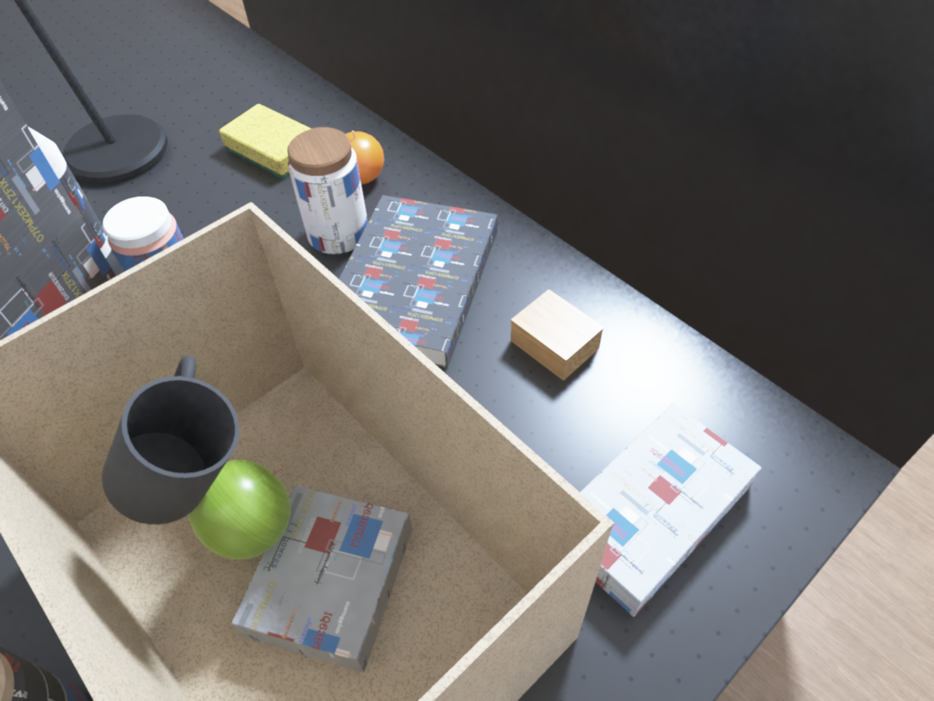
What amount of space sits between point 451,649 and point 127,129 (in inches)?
31.97

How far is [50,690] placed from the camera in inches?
19.98

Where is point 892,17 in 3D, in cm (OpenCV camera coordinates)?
(38.1, -29.8, 65.2)

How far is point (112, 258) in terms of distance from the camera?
2.842ft

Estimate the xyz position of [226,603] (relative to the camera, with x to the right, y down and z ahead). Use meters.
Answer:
(-0.201, 0.211, 0.609)

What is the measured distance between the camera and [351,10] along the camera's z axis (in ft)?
4.277

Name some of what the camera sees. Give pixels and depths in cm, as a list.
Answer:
- jar (328, 188): 77.7 cm
- mug (170, 442): 55.9 cm

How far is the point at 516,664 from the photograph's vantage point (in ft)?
1.516

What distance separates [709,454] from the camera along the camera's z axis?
644 millimetres

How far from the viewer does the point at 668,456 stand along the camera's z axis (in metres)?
0.644

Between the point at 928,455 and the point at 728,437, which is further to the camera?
the point at 928,455

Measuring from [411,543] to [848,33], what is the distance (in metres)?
0.623

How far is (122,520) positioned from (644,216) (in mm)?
761

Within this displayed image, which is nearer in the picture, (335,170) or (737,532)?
(737,532)

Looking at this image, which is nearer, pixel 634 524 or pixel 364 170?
pixel 634 524

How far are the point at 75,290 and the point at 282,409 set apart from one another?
0.792ft

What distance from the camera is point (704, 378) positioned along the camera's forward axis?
2.422ft

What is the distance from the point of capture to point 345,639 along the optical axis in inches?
21.82
